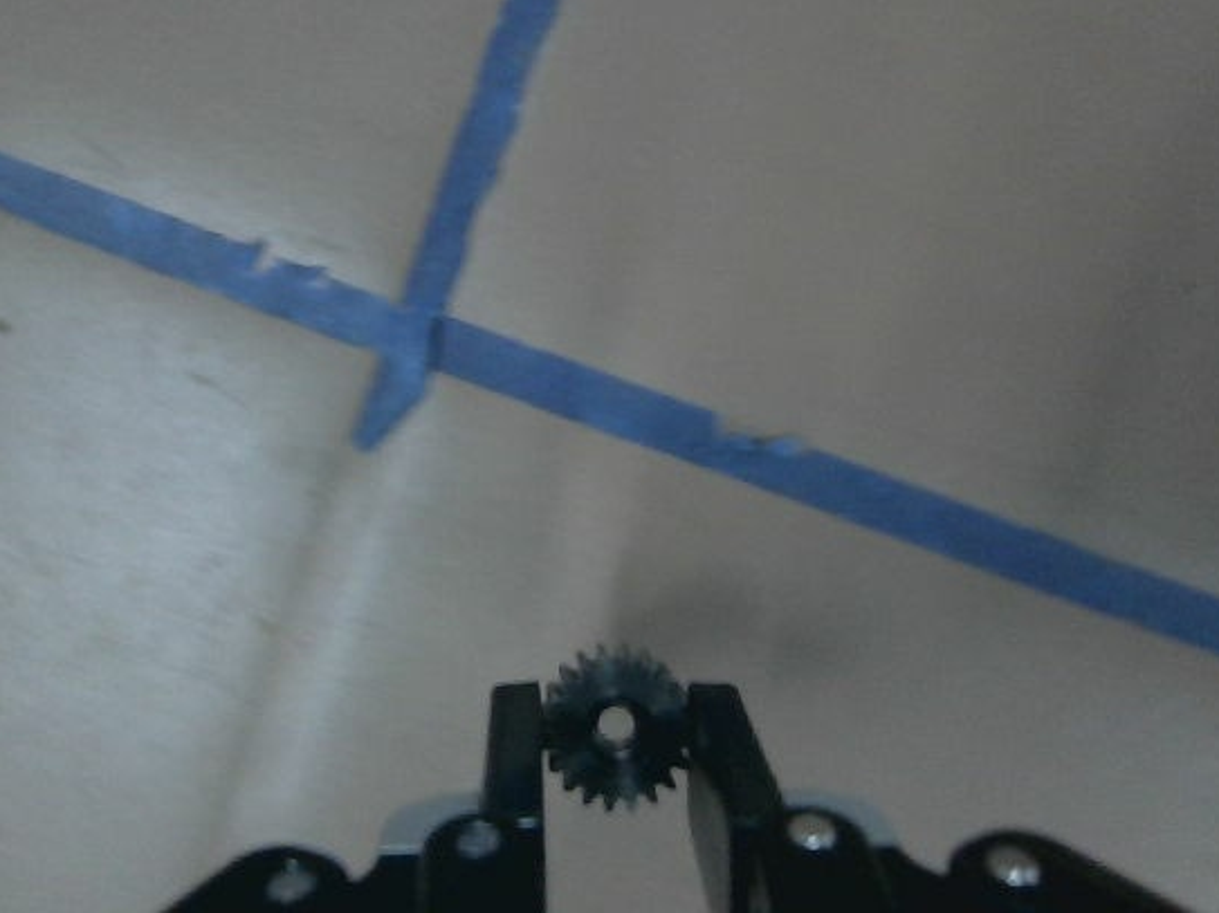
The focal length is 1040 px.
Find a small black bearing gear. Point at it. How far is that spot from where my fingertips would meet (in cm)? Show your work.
Where the fingertips would meet: pixel (613, 750), depth ≈ 16.0 cm
Small black bearing gear: pixel (613, 712), depth ≈ 15.7 cm
Ahead = object depth - fingertip depth = 15.7 - 16.0 = -0.3 cm
Right of the fingertips ≈ 0.0 cm
Down from the fingertips ≈ -0.7 cm
Straight-line distance = √(ahead² + right² + down²) = √((-0.3)² + 0.0² + (-0.7)²) = 0.8 cm
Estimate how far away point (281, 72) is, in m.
0.183
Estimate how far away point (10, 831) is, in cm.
19.2
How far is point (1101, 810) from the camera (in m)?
0.185
